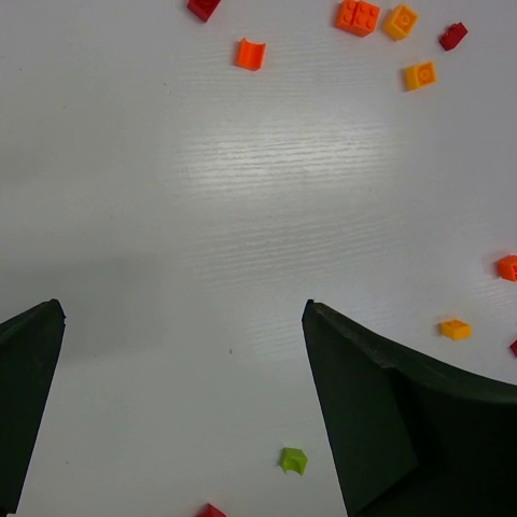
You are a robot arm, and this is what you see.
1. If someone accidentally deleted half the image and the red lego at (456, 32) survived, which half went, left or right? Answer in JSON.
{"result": "left"}
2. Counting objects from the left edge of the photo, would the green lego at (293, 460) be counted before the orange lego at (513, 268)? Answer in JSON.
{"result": "yes"}
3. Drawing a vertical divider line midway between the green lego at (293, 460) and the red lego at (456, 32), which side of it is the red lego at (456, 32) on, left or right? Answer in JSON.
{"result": "right"}
